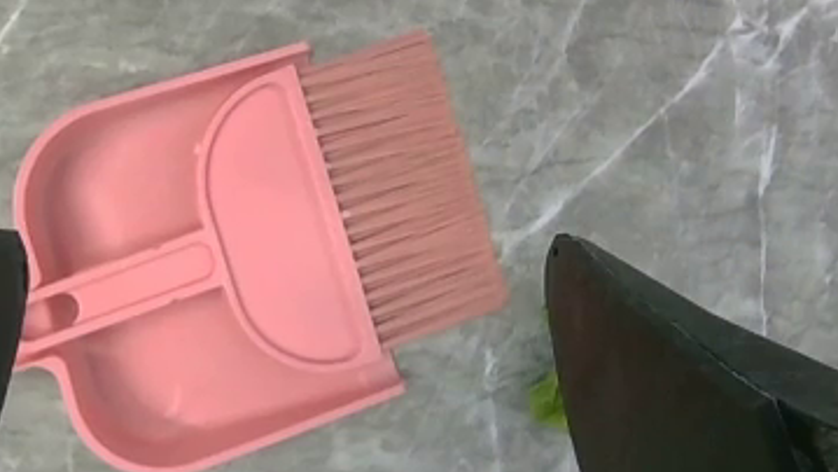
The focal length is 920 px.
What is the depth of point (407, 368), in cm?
37.7
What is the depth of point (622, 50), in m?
0.398
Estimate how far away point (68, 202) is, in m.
0.349
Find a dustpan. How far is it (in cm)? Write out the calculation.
Pixel: (173, 393)
Edge pixels: (131, 91), (234, 455)
Size in the image = √((234 - 131)² + (455 - 91)²) = 378 px
Actual size ≈ 14.0 cm
Depth = focal length × actual size / size in the image = 920 × 14.0 / 378 = 34.1 cm
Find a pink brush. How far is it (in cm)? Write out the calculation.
Pixel: (330, 246)
Edge pixels: (190, 79), (294, 433)
Size in the image = √((294 - 190)² + (433 - 79)²) = 369 px
Actual size ≈ 14.1 cm
Depth = focal length × actual size / size in the image = 920 × 14.1 / 369 = 35.2 cm
